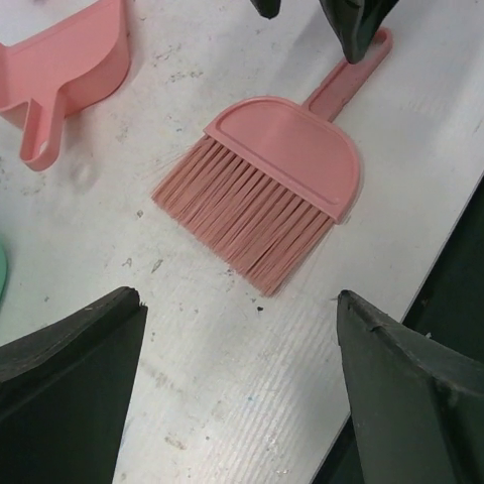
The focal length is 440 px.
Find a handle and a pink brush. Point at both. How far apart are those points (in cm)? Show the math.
Handle: at (347, 76), depth: about 30.1 cm
Pink brush: at (258, 191), depth: about 29.4 cm
Difference across the image: about 10.2 cm
Depth difference = 30.1 - 29.4 = 0.7 cm
Distance = sqrt(difference across the image^2 + depth difference^2) = sqrt(10.2^2 + 0.7^2) = 10.2 cm
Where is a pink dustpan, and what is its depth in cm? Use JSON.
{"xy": [74, 54], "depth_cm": 39.9}
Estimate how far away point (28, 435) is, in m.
0.076
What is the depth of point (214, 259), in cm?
29.0
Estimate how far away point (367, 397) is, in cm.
10.6
